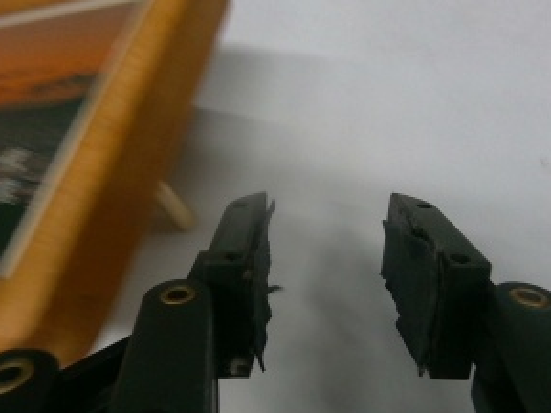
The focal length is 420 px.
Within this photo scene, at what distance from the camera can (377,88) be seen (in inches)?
6.66

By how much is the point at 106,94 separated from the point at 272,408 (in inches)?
3.77

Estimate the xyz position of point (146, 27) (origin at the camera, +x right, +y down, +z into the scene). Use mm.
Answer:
(-34, -47, 110)

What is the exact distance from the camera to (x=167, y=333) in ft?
0.202

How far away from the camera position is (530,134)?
0.152 metres

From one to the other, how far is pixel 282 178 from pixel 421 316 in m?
0.085

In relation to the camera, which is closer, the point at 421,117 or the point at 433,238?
the point at 433,238

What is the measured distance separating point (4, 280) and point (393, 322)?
103mm

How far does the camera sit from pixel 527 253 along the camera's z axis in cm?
13.2

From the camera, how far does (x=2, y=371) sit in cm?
5.7

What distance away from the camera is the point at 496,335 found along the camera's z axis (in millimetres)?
64

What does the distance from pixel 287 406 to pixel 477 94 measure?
135 millimetres

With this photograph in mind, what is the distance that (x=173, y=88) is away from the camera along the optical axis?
110 millimetres

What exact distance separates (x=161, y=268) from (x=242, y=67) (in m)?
0.094

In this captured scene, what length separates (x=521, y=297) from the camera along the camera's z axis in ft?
0.230

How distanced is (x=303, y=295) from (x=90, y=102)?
83 mm

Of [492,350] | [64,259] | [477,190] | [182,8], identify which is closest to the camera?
[492,350]

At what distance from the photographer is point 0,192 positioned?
0.102 metres

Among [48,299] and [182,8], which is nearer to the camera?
[48,299]

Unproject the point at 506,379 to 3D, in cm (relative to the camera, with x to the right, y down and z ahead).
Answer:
(3.4, 2.6, 6.1)

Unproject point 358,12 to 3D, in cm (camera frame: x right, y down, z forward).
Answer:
(3.9, -9.0, 19.1)

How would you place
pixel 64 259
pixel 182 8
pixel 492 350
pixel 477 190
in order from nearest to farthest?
pixel 492 350 < pixel 64 259 < pixel 182 8 < pixel 477 190

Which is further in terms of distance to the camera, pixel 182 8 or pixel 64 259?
pixel 182 8
